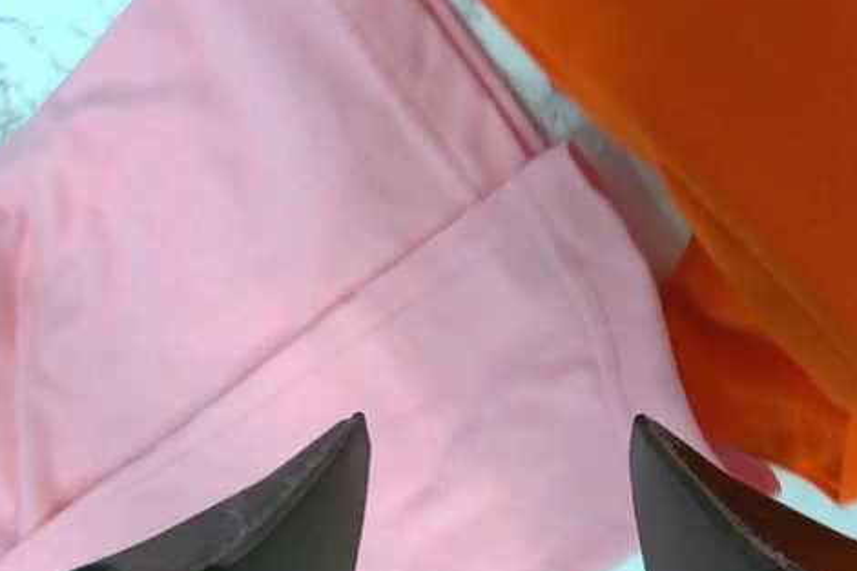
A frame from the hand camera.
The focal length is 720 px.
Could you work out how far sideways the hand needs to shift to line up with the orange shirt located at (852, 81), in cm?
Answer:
5.4 centimetres to the right
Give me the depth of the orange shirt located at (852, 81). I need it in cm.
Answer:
around 10.7 centimetres
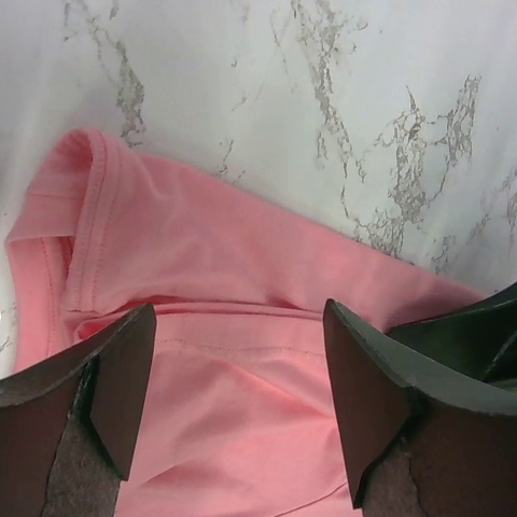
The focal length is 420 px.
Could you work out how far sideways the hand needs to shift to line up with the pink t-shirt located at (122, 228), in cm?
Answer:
4.5 centimetres to the left
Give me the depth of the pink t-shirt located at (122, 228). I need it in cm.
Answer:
around 16.5 centimetres
